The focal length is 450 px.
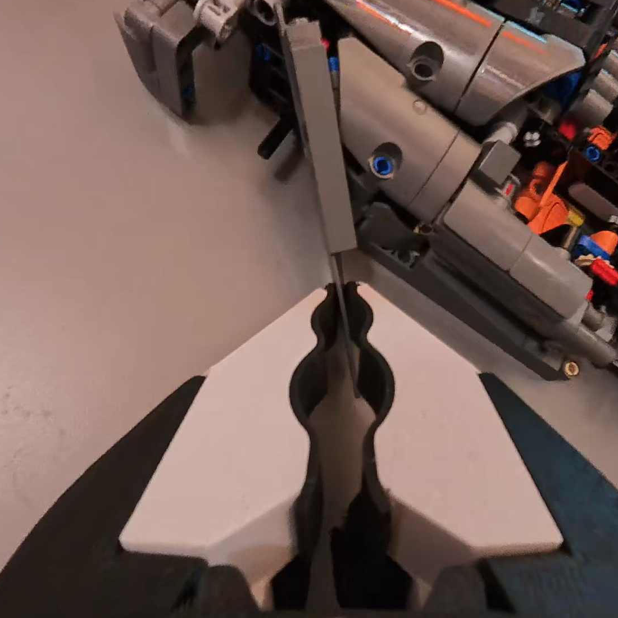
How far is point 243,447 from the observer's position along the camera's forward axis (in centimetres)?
7.8

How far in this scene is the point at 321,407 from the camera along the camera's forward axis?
146 mm

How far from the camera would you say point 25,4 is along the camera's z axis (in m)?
0.159

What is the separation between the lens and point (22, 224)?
5.65 inches

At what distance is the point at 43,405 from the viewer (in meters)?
0.133

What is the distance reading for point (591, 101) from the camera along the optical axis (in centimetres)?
12.3

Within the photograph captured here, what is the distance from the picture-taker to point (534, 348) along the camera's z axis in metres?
0.139

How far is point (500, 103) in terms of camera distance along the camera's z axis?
0.114 m
